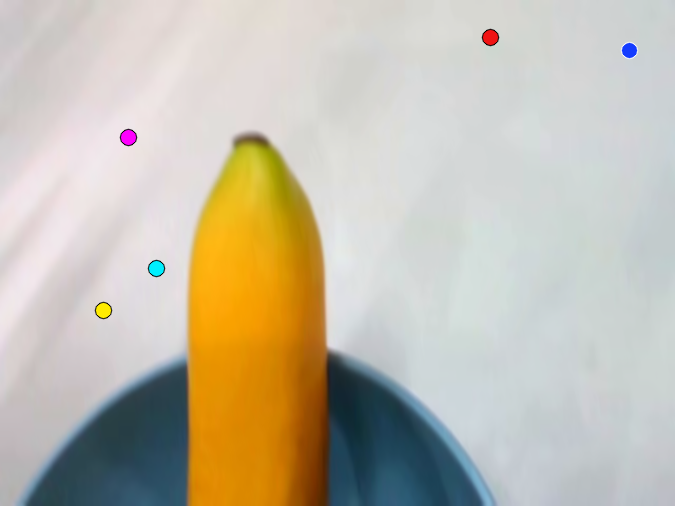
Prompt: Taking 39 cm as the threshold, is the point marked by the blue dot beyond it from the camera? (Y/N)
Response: N

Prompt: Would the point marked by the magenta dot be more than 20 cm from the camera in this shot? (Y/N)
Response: Y

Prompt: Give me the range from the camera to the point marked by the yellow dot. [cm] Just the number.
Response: 30.1

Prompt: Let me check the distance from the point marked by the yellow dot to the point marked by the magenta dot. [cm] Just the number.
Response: 9.8

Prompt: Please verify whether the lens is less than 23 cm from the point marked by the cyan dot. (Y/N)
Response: N

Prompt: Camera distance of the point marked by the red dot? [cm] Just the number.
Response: 31.4

